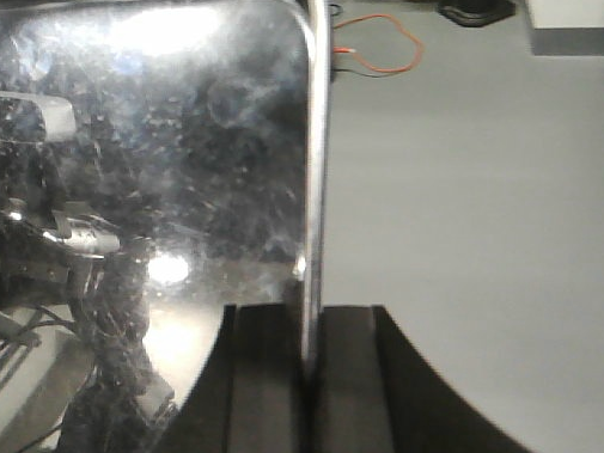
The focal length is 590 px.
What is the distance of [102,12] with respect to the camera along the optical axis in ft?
0.56

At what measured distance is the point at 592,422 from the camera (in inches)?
41.62

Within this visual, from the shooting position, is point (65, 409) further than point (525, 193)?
No

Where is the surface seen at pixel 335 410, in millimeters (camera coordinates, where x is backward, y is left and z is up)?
(-97, -5, -29)

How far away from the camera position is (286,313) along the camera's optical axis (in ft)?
0.39

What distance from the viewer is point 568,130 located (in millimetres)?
1855

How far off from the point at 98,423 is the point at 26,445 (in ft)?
0.09

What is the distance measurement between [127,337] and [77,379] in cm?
1.9

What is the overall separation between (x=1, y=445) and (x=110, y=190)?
0.08 meters

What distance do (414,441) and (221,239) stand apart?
87mm

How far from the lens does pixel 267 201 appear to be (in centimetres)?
15.7

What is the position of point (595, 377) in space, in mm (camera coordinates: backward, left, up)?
(-1116, -530, -271)

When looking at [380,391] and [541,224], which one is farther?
[541,224]

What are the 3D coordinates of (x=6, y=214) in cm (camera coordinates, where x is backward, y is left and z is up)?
(-17.9, 8.8, 0.4)

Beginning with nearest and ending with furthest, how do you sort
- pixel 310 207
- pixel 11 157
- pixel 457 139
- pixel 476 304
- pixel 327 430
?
pixel 327 430 < pixel 310 207 < pixel 11 157 < pixel 476 304 < pixel 457 139

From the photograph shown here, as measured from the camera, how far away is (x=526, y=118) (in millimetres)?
2004

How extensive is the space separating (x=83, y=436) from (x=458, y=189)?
1616 mm

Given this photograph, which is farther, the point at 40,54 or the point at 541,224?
the point at 541,224

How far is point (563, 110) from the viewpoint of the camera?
1.95m

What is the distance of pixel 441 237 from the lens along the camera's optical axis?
63.42 inches

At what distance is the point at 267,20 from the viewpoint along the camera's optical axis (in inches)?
6.54

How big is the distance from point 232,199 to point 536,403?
106.9cm

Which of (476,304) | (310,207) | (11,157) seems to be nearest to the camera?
(310,207)
